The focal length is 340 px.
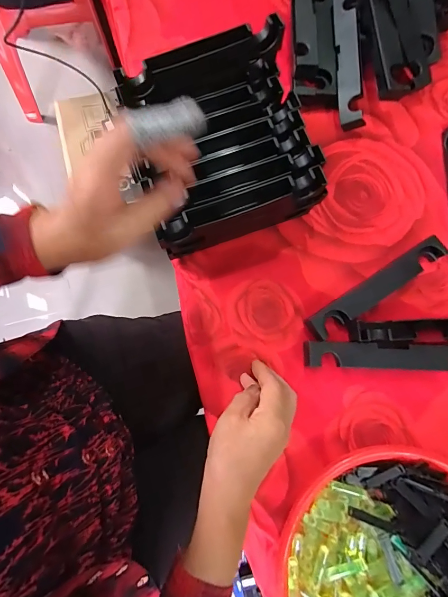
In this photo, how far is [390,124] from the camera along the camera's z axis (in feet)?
1.61

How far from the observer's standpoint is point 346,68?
1.536ft

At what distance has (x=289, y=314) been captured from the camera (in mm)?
425

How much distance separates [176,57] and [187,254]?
8.79 inches

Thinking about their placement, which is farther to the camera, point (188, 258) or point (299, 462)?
point (188, 258)

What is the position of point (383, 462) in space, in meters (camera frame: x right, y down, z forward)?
(0.168, 0.174, 0.383)

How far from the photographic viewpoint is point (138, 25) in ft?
1.59

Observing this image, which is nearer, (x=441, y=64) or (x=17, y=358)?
(x=17, y=358)

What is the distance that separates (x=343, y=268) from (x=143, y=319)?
0.989 feet

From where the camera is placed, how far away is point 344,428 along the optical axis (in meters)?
0.41

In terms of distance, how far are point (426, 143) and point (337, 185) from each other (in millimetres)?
149

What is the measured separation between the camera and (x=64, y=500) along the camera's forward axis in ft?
1.00

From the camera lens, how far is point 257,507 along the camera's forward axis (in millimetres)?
396

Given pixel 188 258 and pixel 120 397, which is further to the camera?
pixel 120 397

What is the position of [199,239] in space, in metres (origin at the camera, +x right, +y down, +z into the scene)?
(-0.030, -0.070, 0.393)

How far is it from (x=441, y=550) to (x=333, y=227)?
1.172 feet

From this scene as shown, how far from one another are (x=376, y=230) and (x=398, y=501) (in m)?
0.31

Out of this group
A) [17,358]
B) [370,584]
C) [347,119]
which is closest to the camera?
[17,358]

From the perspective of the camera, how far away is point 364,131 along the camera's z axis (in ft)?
1.58

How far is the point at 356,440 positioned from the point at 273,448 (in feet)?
0.45

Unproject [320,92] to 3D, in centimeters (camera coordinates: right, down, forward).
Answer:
(13.5, -29.2, 46.8)

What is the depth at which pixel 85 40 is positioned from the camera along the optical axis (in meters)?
0.92

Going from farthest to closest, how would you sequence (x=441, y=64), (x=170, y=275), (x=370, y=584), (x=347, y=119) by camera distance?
1. (x=170, y=275)
2. (x=441, y=64)
3. (x=347, y=119)
4. (x=370, y=584)
